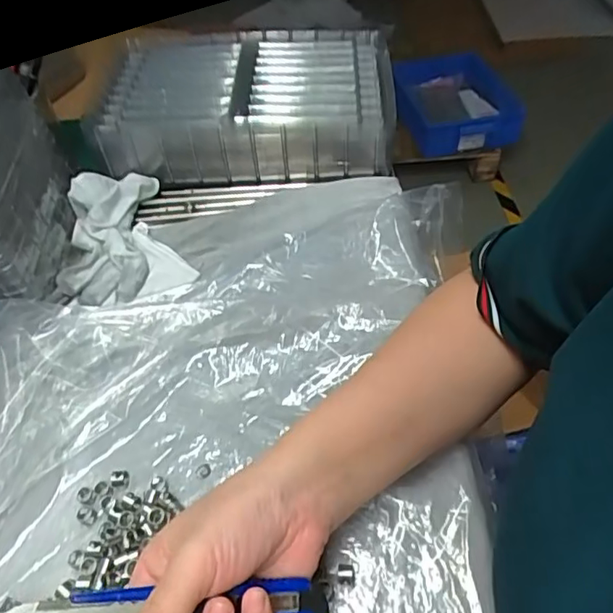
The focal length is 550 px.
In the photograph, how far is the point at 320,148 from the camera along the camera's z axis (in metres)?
0.519

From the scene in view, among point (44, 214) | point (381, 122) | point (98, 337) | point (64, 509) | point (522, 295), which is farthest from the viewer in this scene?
point (381, 122)

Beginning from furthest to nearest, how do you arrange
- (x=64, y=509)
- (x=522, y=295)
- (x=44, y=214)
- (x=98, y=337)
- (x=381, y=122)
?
1. (x=381, y=122)
2. (x=44, y=214)
3. (x=98, y=337)
4. (x=64, y=509)
5. (x=522, y=295)

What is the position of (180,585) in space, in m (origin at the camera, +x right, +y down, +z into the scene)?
(-0.052, 0.115, 0.227)

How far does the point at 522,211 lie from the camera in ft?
5.448

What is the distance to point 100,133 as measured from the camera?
514 mm

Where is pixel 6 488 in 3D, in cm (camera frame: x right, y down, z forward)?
(-19.4, 11.7, 35.5)

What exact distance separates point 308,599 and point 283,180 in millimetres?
385

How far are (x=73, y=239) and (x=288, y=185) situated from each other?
203 mm

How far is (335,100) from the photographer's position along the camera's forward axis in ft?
1.709

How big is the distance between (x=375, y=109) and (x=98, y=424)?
0.366 metres

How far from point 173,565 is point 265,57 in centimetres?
51.5

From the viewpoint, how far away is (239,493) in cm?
25.8

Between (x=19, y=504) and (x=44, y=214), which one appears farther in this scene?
(x=44, y=214)

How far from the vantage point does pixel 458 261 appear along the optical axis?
891 mm

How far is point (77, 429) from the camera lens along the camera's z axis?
1.242 feet

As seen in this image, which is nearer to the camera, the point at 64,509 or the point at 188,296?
the point at 64,509

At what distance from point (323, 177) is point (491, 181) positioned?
1.347m

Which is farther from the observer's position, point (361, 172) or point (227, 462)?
point (361, 172)

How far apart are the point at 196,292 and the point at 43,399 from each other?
13.4 centimetres

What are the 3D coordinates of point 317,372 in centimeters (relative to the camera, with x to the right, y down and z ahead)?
(0.7, 4.7, 39.1)

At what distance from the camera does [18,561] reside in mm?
334

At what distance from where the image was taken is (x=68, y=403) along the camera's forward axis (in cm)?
38.9
